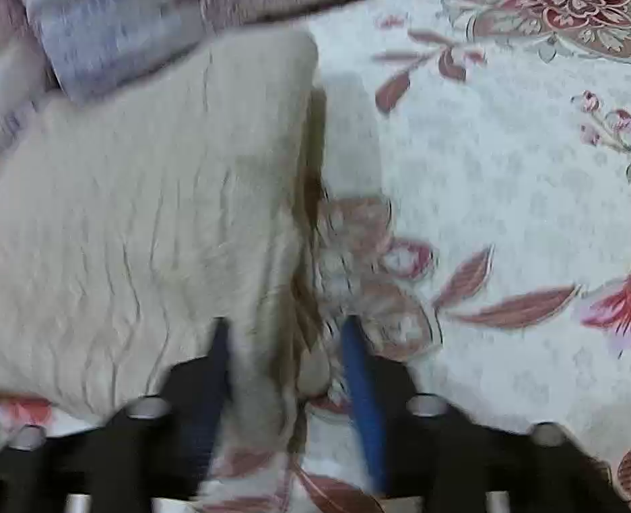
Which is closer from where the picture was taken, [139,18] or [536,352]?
[536,352]

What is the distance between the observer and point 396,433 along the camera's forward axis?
76 millimetres

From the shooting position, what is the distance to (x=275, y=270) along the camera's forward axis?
147 mm

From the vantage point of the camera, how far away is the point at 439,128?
191 millimetres

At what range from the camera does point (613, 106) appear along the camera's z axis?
16.4 cm

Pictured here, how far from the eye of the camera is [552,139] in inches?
6.57

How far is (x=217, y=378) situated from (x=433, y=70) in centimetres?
20.4

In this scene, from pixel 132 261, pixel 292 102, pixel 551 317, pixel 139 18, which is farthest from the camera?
pixel 139 18

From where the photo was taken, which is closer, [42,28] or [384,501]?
[384,501]

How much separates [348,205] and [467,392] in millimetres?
96

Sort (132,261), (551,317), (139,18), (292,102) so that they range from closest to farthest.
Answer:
(551,317)
(132,261)
(292,102)
(139,18)

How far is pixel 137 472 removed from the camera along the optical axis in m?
0.062

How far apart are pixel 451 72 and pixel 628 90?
10.6cm

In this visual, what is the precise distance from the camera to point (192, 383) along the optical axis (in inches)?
3.60

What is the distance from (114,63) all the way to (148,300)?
264mm

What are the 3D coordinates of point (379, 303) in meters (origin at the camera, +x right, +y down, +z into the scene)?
(0.024, 0.018, 0.156)

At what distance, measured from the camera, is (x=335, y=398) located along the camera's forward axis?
143 millimetres

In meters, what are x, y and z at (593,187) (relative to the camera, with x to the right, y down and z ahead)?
(0.121, -0.027, 0.148)

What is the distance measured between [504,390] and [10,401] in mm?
250

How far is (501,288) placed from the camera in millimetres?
142

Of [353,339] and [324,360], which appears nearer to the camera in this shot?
[353,339]

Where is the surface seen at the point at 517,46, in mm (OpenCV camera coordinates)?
(125, -123, 206)

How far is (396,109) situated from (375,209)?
6.7 centimetres
